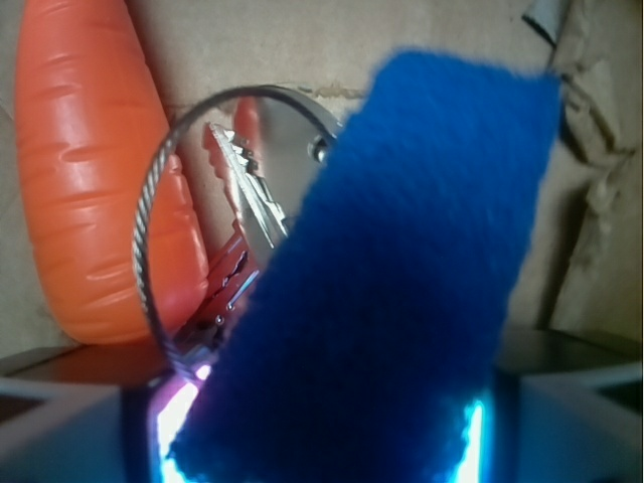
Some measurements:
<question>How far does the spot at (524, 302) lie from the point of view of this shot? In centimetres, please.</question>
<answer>6.5 centimetres</answer>
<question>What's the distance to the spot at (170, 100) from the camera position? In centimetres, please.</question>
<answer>6.4 centimetres</answer>
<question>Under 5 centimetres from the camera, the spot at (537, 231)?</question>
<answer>no</answer>
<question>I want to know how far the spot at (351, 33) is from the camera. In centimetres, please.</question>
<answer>6.1 centimetres</answer>
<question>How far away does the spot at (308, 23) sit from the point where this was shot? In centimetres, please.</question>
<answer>6.1 centimetres</answer>
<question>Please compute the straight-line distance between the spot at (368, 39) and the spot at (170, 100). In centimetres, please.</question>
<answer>4.0 centimetres</answer>
